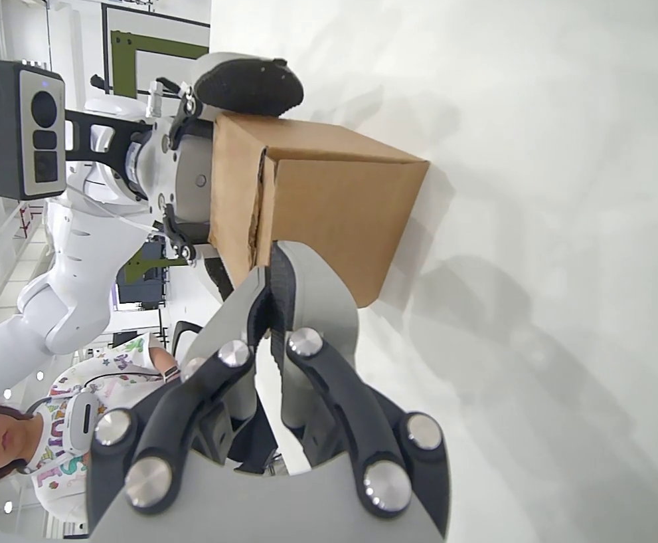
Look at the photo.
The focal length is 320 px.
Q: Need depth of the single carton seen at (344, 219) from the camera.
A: 0.144 m.
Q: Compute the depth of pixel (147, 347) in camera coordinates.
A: 0.863 m.
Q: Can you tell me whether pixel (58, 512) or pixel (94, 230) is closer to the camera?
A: Pixel (94, 230).
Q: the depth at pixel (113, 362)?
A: 0.829 m.
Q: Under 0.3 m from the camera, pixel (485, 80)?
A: Yes.
